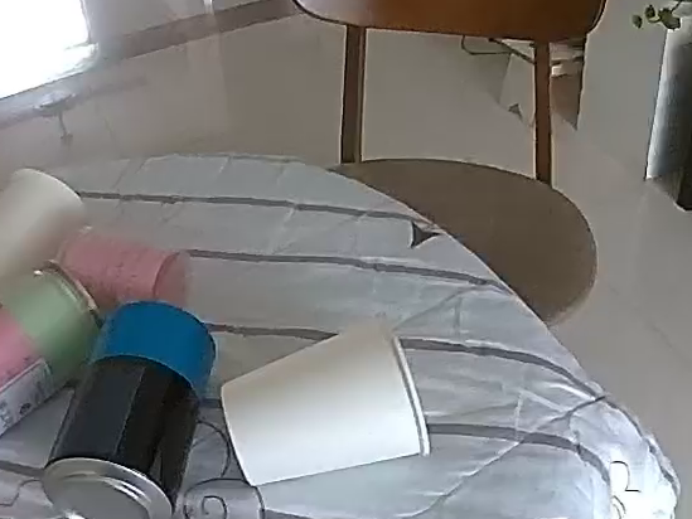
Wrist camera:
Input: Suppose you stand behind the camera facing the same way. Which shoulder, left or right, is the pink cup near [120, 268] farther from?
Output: right
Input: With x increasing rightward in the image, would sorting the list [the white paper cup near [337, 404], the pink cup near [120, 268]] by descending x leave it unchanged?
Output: yes
